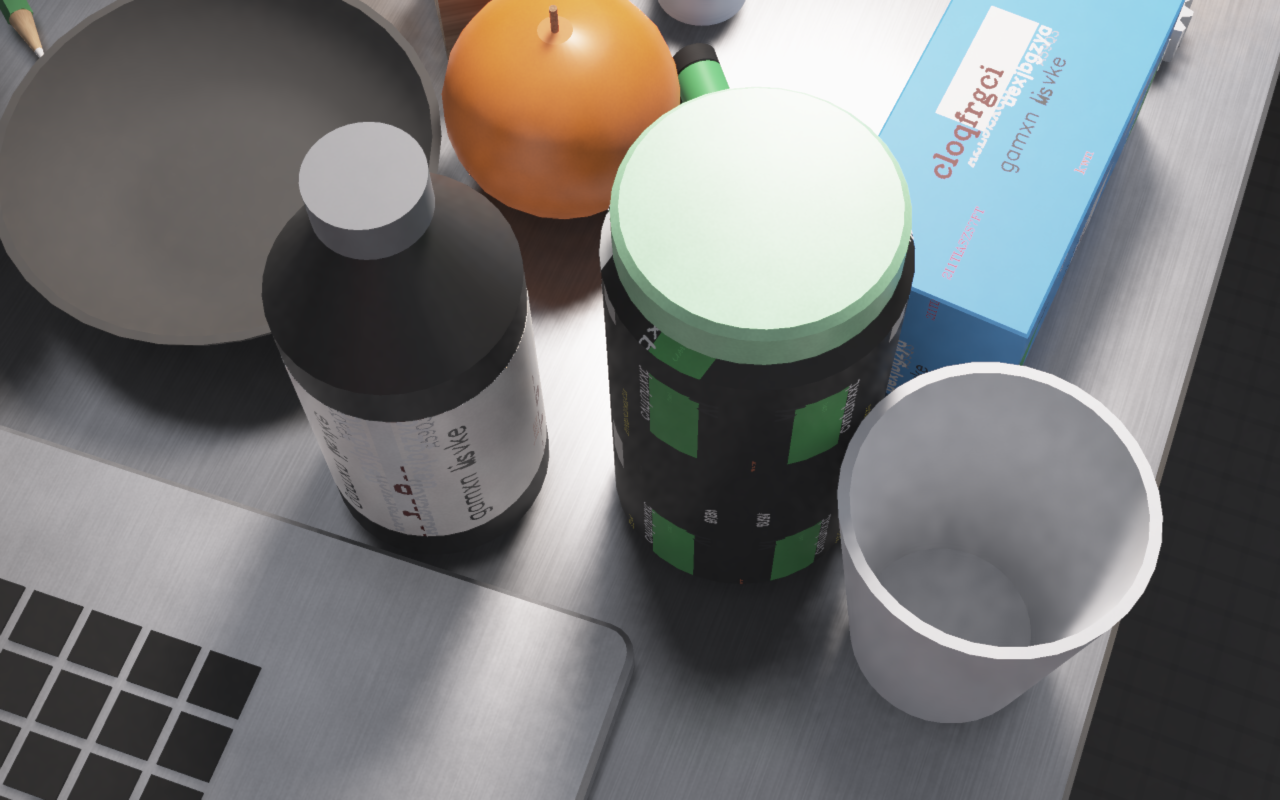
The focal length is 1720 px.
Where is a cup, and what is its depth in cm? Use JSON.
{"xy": [989, 535], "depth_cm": 50.0}
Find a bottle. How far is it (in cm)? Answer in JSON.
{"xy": [409, 343], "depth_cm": 41.8}
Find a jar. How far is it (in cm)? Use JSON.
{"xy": [749, 323], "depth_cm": 38.0}
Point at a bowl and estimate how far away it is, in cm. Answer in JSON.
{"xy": [188, 152], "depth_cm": 58.2}
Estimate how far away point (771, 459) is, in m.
0.430
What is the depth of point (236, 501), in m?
0.528
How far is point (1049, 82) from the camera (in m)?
0.514
